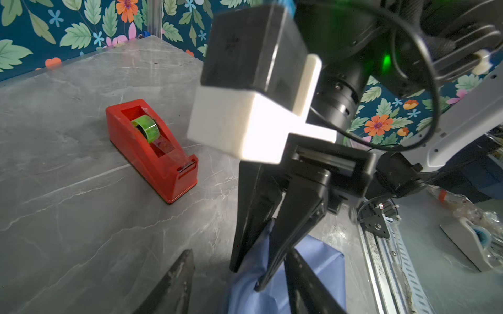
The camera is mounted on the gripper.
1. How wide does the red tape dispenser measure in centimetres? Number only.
7.5
